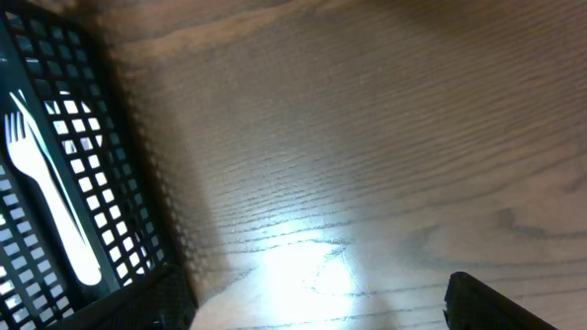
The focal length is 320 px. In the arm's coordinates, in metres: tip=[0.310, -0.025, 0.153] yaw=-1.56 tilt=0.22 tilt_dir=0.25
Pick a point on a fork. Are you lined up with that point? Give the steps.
Fork: pixel (25, 153)
Where the gripper would land: (325, 176)
Gap right in the image ≈ -0.245 m
Gap up in the image ≈ 0.017 m
Image right, in the arm's axes = (cos(yaw), sin(yaw)) = (cos(-1.56), sin(-1.56)) = (0.011, -1.000)
Image up, in the arm's axes = (-sin(yaw), cos(yaw)) = (1.000, 0.011)
Move = gap right × image right + gap up × image up = -0.245 × (0.011, -1.000) + 0.017 × (1.000, 0.011) = (0.014, 0.245) m
Goal = tip + move = (0.310, -0.025) + (0.014, 0.245) = (0.324, 0.220) m
Distance to move = √(0.014² + 0.245²) = 0.245 m
Lined up (within 0.02 m)? 0.245 ≥ 0.02, so no
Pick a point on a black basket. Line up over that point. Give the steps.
Black basket: pixel (53, 73)
Where the gripper would land: (325, 176)
Gap right in the image ≈ -0.166 m
Gap up in the image ≈ 0.074 m
Image right, in the arm's axes = (cos(yaw), sin(yaw)) = (cos(-1.56), sin(-1.56)) = (0.011, -1.000)
Image up, in the arm's axes = (-sin(yaw), cos(yaw)) = (1.000, 0.011)
Move = gap right × image right + gap up × image up = -0.166 × (0.011, -1.000) + 0.074 × (1.000, 0.011) = (0.072, 0.167) m
Goal = tip + move = (0.310, -0.025) + (0.072, 0.167) = (0.382, 0.142) m
Distance to move = √(0.072² + 0.167²) = 0.182 m
Lined up to begin with (within 0.02 m)? 0.182 ≥ 0.02, so no
